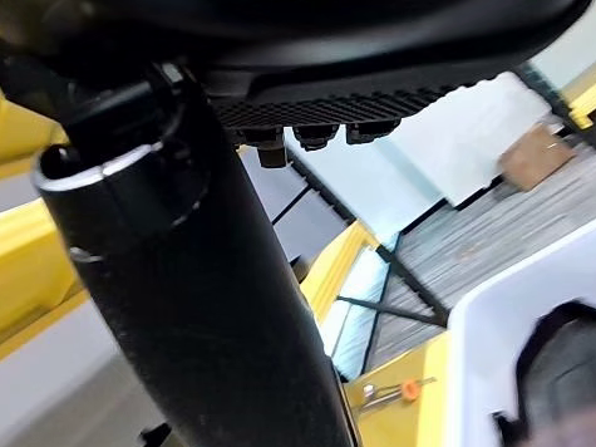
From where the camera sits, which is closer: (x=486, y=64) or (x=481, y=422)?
(x=486, y=64)

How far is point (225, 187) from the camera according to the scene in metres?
0.061

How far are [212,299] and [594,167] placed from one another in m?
1.726

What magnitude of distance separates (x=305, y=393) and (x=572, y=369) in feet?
1.381

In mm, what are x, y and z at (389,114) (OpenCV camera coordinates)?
(19, -23, 79)

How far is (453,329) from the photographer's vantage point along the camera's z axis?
1.707 feet

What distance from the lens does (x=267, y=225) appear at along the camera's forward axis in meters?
0.075

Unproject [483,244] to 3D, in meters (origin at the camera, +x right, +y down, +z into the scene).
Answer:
(0.771, 0.085, 1.637)

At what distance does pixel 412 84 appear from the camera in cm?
6.6

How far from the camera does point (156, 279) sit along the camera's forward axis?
6.0 centimetres

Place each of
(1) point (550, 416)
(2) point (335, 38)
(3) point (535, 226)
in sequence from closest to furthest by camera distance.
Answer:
(2) point (335, 38), (1) point (550, 416), (3) point (535, 226)

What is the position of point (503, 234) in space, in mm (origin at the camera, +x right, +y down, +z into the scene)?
(812, 41, 1560)

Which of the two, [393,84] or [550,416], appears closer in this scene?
[393,84]

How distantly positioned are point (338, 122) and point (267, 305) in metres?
0.042

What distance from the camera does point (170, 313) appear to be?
6.3cm

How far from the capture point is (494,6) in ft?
0.167

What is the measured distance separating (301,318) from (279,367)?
0.035 feet

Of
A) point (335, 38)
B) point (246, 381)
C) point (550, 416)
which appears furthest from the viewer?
point (550, 416)

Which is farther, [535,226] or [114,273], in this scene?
[535,226]

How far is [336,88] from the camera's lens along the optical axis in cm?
6.4

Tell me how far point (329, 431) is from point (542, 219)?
1.601 m

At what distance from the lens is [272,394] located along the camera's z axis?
0.077m

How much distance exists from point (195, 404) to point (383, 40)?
7.3cm
